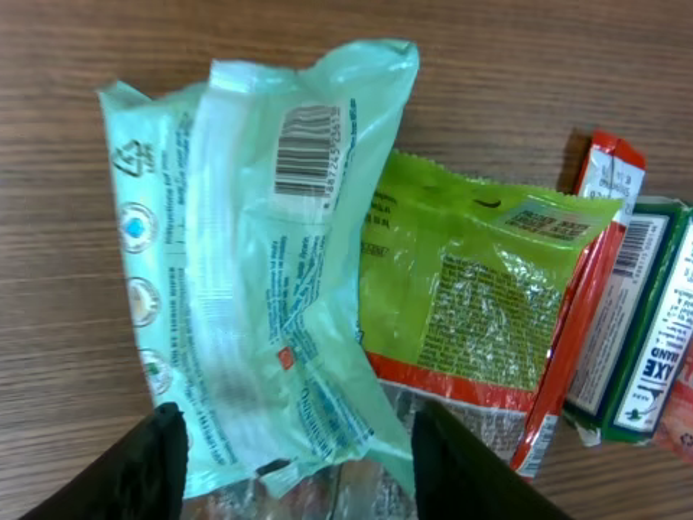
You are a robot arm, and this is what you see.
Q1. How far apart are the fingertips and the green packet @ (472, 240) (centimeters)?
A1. 9.4cm

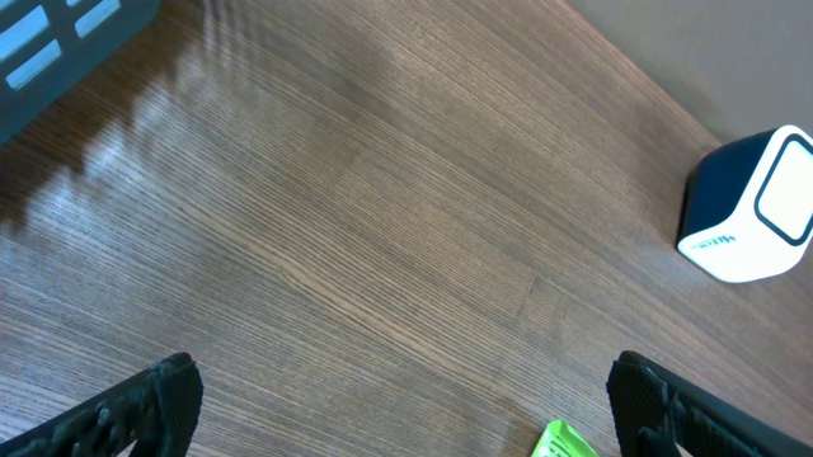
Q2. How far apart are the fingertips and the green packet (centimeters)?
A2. 23.2cm

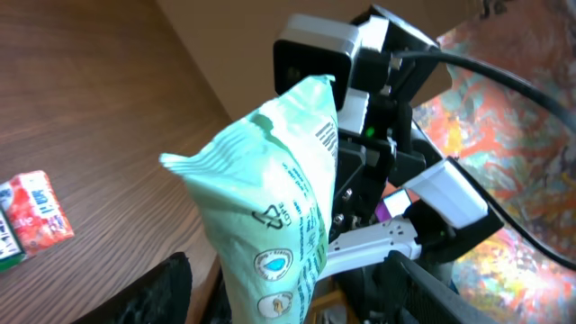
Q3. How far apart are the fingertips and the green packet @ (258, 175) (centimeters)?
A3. 3.3cm

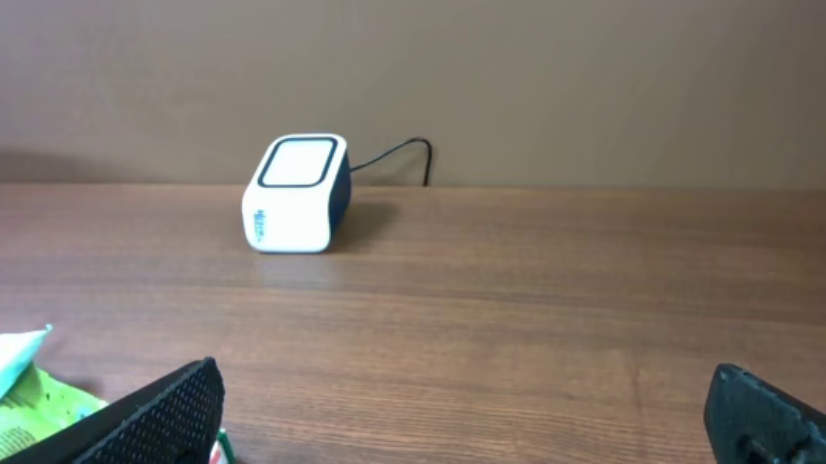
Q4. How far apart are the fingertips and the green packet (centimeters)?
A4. 34.9cm

